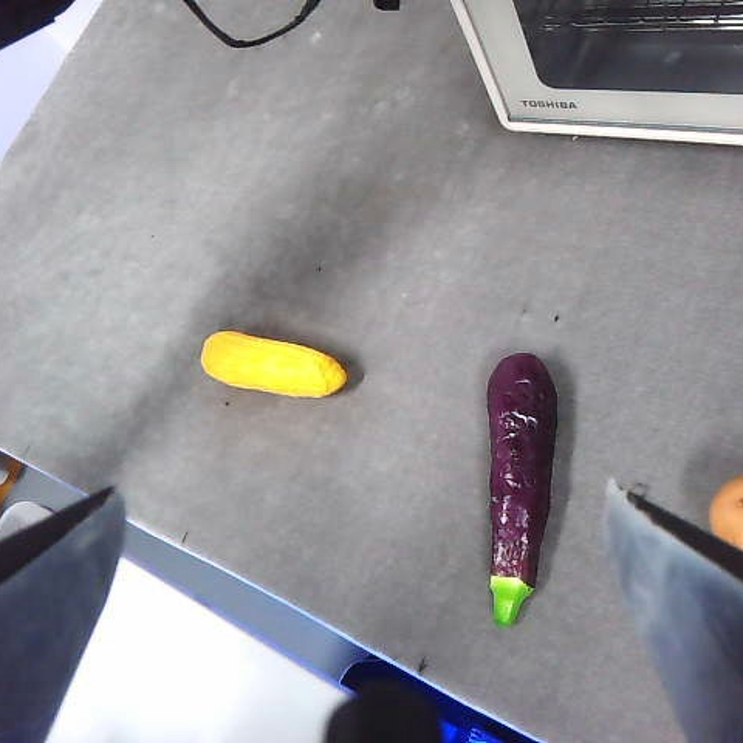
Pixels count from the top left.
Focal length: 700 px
Would the NumPy slice img[:, :img.shape[1] // 2] include the eggplant?

no

With respect to the eggplant, does a leftward slide of the gripper in the camera image move it toward it or away from it?

away from it

